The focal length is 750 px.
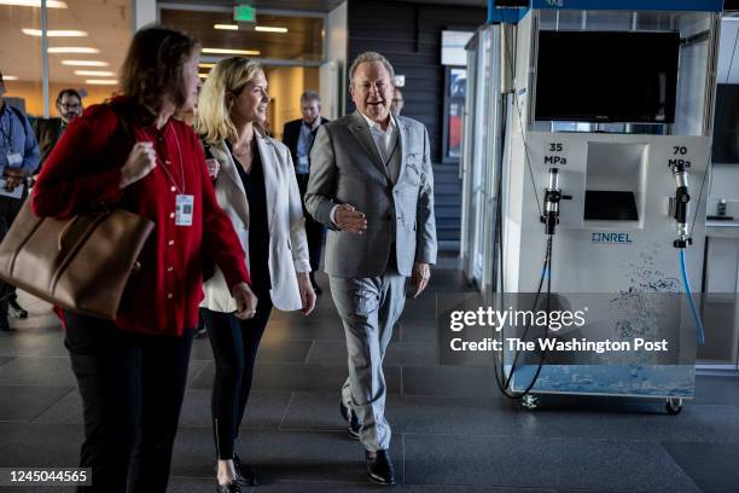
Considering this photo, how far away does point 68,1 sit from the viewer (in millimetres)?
8898

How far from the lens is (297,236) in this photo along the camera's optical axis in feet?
9.04

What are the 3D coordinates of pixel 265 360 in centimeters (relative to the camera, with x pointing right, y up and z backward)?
(-63, -69, -451)

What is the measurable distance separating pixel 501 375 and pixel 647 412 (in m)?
0.75

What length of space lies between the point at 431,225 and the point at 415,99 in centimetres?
696

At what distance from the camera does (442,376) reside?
14.0 ft

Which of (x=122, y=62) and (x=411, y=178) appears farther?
(x=411, y=178)

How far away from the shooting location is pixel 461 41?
9.66 m

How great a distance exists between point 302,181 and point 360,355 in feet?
12.7

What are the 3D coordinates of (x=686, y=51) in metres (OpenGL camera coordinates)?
(1.61, 0.99, -3.82)

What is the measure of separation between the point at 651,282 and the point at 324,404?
67.7 inches

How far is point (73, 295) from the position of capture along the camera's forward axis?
1.69 metres

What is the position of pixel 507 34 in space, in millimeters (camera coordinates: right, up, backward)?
(735, 1127, -3982)

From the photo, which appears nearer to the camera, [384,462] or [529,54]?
[384,462]

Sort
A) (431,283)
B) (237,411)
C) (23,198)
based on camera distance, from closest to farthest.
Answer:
(237,411), (23,198), (431,283)

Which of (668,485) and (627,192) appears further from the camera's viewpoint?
(627,192)

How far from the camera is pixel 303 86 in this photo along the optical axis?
33.3 feet

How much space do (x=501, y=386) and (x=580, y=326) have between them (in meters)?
0.53

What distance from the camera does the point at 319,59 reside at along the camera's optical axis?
32.8ft

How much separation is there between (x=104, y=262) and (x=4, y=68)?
816cm

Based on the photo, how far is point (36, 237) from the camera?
1.74 metres

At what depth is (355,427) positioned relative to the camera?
10.8 ft

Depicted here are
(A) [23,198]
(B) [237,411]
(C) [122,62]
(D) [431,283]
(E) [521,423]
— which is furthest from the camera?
(D) [431,283]
